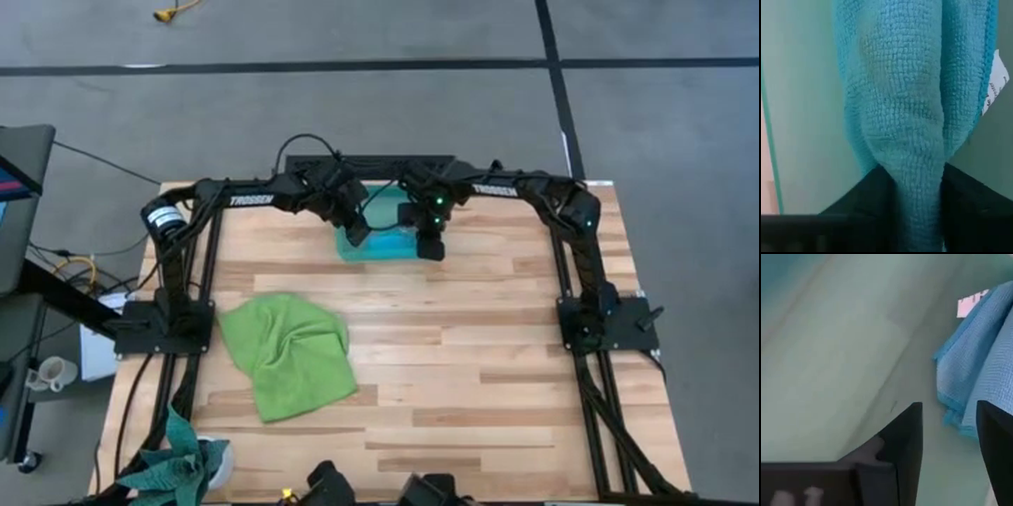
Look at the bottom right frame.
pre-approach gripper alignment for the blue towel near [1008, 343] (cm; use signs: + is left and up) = -4.0, 1.8
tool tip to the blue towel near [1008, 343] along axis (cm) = 5.0
